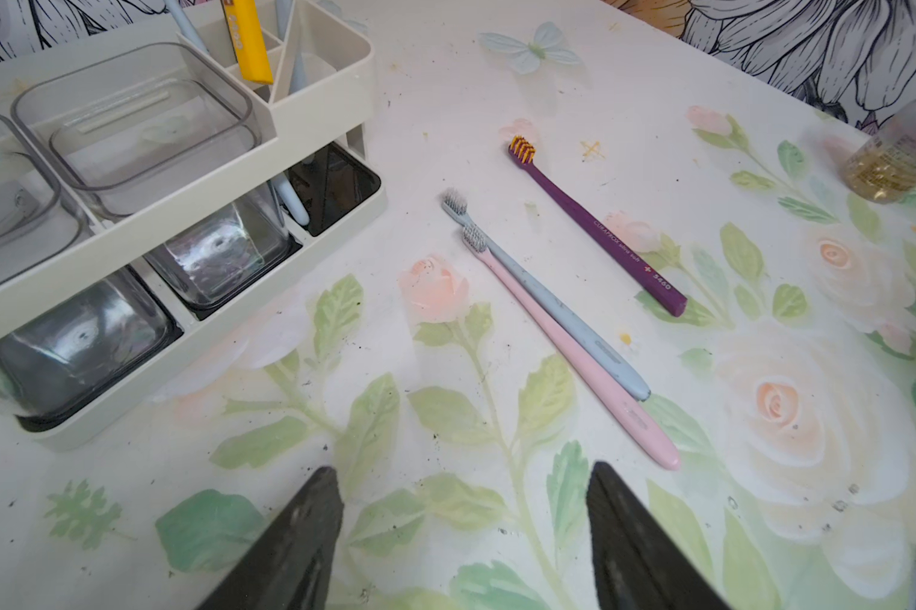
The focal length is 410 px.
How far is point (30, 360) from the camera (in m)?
0.182
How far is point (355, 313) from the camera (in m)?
0.257
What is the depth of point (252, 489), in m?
0.199
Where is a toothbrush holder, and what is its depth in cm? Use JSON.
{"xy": [315, 98], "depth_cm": 19.3}
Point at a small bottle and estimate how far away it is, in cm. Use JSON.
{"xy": [914, 142], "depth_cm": 32.5}
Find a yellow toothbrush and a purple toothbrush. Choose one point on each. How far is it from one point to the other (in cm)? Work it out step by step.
Yellow toothbrush: at (235, 5), depth ~ 17.1 cm
Purple toothbrush: at (601, 231), depth ~ 30.5 cm
Gap across the image ~ 21.4 cm
Depth gap = 30.5 - 17.1 = 13.4 cm
Straight-line distance = sqrt(gap across the image**2 + depth gap**2) = sqrt(21.4**2 + 13.4**2) = 25.2 cm
